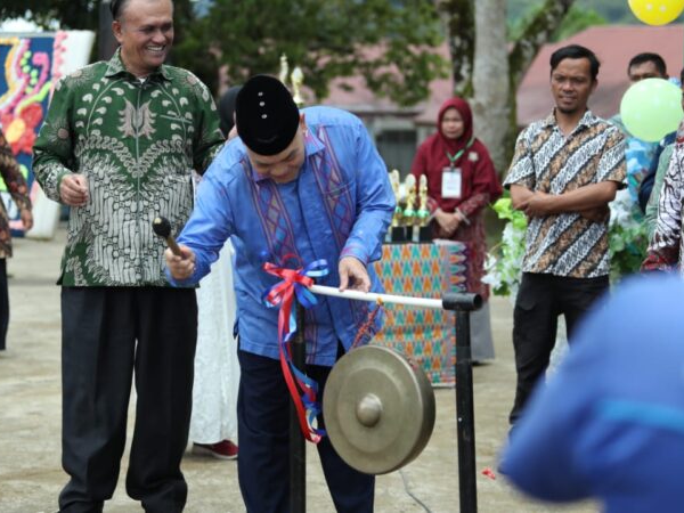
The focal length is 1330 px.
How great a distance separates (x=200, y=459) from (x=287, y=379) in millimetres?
2553

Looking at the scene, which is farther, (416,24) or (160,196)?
(416,24)

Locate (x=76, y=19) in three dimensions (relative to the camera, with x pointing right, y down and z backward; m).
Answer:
(-5.66, -5.05, -28.50)

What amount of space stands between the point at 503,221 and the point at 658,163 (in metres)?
14.1

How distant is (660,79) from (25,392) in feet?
14.3

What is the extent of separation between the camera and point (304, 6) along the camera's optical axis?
1189 inches

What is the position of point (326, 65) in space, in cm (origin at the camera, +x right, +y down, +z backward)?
(-35, -440, -3075)

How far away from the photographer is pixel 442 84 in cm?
4367

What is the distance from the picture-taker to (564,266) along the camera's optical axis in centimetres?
630

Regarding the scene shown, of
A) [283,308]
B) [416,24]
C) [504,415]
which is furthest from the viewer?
[416,24]

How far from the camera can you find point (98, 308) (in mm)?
5192

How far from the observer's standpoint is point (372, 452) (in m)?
3.91

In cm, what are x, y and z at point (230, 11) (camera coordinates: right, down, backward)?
(-246, -542, -2958)

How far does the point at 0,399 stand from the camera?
325 inches

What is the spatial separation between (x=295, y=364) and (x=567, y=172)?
7.83 ft

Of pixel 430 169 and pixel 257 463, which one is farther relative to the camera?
pixel 430 169

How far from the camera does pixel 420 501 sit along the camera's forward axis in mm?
5932

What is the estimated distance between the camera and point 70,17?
28624 mm

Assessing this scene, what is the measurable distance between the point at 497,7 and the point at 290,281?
13641mm

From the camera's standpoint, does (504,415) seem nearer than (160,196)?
No

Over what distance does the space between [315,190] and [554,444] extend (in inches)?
105

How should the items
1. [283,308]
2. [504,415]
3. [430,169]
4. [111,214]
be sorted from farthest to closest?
[430,169] → [504,415] → [111,214] → [283,308]

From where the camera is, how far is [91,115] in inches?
202
